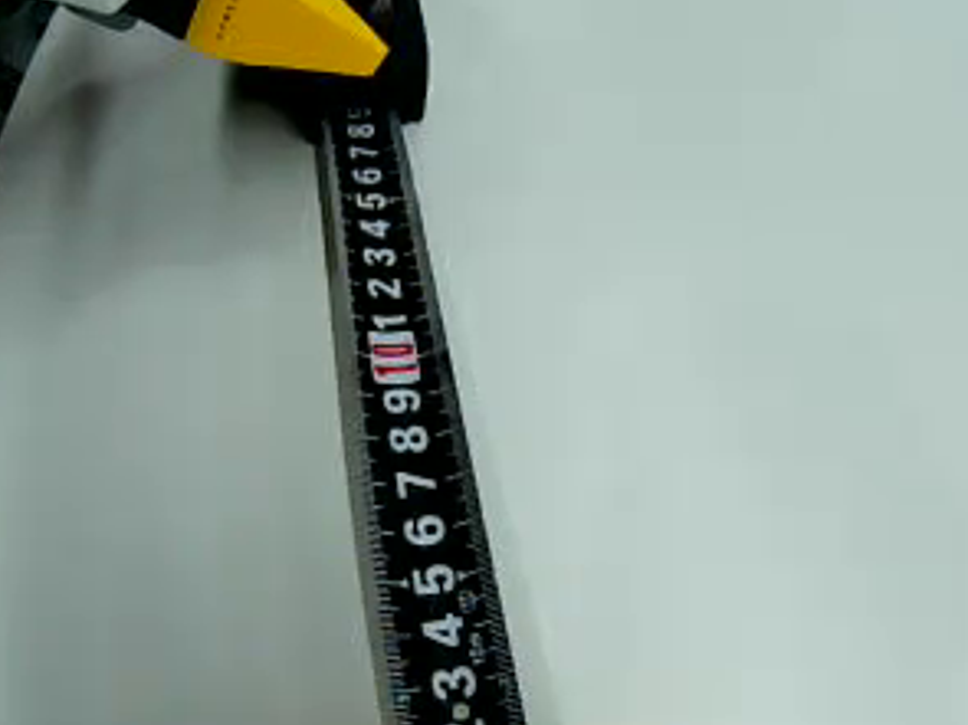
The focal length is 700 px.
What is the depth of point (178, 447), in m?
0.157
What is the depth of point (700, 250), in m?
0.171
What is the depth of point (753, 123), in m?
0.190
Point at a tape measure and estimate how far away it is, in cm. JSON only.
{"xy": [447, 661], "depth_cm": 11.6}
